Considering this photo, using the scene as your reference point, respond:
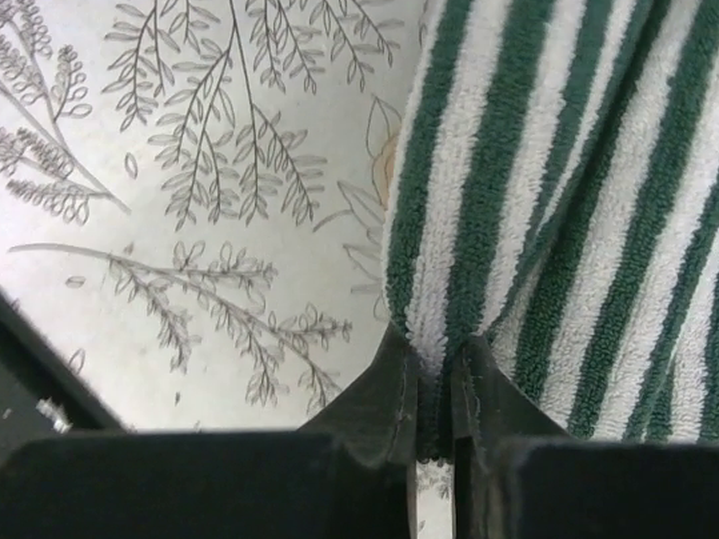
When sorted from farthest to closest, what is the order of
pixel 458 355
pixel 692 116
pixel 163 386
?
pixel 163 386 → pixel 692 116 → pixel 458 355

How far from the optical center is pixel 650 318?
152 mm

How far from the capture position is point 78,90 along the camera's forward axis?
0.508ft

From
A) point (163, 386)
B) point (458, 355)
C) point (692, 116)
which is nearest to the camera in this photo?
point (458, 355)

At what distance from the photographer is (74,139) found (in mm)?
157

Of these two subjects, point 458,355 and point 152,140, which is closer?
point 458,355

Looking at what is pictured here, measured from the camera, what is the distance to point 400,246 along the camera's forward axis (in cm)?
13.2

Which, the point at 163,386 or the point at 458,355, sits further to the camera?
the point at 163,386

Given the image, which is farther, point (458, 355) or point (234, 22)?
point (234, 22)

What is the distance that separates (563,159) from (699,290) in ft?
0.202

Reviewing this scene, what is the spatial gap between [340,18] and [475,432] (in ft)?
0.391

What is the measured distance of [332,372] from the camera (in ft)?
0.557

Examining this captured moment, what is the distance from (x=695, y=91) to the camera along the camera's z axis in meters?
0.140

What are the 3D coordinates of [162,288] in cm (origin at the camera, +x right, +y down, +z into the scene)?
(-5.2, 0.5, 16.4)

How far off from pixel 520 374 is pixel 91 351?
4.57 inches

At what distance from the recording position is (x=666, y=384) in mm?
160

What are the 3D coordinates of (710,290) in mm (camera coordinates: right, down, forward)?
(103, 6, 157)

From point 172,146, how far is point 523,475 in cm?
14.5

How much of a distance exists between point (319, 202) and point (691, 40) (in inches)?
4.24

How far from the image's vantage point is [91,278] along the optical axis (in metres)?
0.162

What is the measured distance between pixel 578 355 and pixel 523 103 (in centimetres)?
7.1

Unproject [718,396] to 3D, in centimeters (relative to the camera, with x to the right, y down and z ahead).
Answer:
(10.9, 3.9, 16.2)

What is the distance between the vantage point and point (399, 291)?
132 mm
